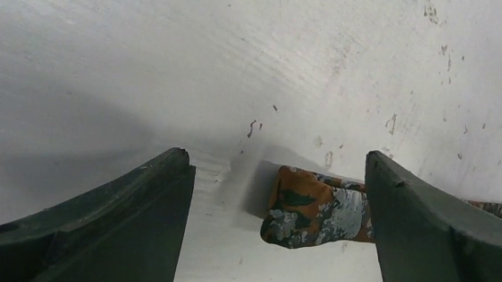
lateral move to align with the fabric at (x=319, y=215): right: 0.020 m
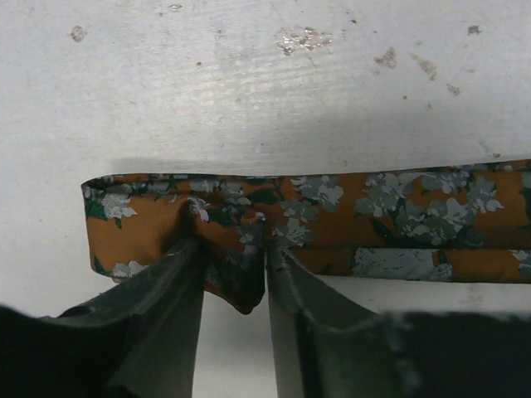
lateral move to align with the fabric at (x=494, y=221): right: 0.102 m
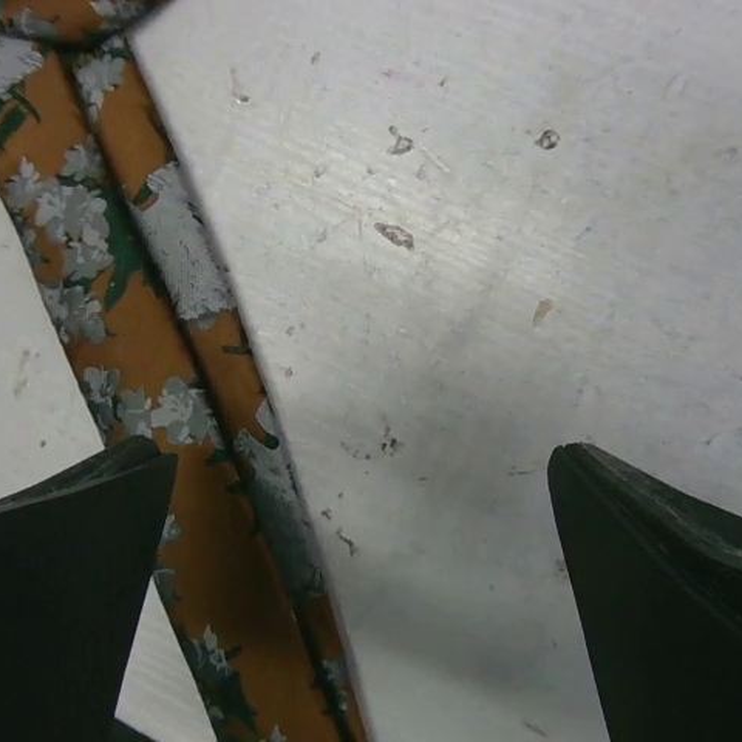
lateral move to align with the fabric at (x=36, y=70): left: 0.087 m
